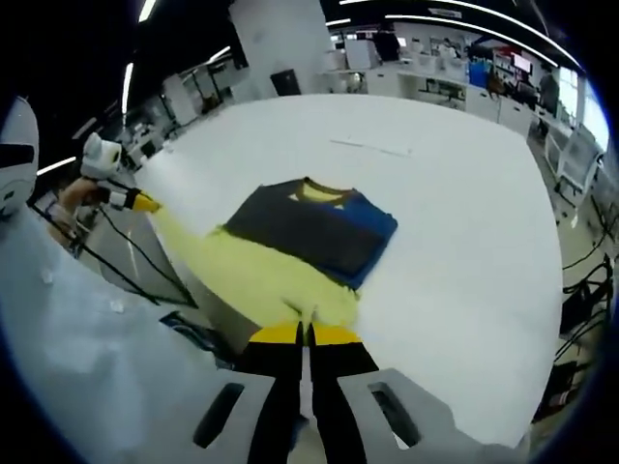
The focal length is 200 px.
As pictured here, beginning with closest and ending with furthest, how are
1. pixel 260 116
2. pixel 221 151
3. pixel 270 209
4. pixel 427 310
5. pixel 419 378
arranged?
pixel 419 378, pixel 427 310, pixel 270 209, pixel 221 151, pixel 260 116

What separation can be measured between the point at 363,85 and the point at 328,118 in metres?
2.40

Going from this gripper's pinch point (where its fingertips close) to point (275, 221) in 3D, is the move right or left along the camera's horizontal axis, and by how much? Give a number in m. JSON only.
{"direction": "left", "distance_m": 0.073}

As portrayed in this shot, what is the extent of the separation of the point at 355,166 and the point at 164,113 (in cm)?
645.6

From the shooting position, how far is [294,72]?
229.0 cm

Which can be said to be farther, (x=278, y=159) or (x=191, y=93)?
(x=191, y=93)

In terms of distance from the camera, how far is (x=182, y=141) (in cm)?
133.1

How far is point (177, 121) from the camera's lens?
454.9 centimetres

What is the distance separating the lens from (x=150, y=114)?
3.79m

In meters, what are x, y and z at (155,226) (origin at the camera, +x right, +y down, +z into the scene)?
(-0.504, -0.019, 0.553)

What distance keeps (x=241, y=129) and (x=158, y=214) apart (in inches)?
33.77

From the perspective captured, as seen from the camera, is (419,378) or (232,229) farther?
(232,229)

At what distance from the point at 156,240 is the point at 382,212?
61.3 centimetres

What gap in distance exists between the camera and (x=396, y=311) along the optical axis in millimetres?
249

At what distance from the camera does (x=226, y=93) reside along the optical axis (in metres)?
4.70

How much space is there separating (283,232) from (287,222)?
0.03m

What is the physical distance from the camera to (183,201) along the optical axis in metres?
0.60

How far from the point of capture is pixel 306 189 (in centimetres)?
45.9

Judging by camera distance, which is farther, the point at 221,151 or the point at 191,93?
the point at 191,93

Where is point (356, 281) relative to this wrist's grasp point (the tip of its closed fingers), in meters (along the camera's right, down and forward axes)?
(0.063, 0.017, 0.160)

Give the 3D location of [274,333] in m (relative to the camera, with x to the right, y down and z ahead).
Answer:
(-0.017, 0.054, 0.099)

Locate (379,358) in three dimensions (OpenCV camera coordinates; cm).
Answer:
(9.4, 16.1, 21.4)

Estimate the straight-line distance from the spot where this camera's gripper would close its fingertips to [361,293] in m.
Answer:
0.17

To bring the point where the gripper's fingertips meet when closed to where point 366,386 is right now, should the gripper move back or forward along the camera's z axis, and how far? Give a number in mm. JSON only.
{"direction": "back", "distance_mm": 73}

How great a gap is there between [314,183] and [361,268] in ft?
0.80

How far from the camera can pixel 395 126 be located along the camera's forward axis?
0.60 metres

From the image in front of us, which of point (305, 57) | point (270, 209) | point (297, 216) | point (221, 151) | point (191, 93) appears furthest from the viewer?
point (191, 93)
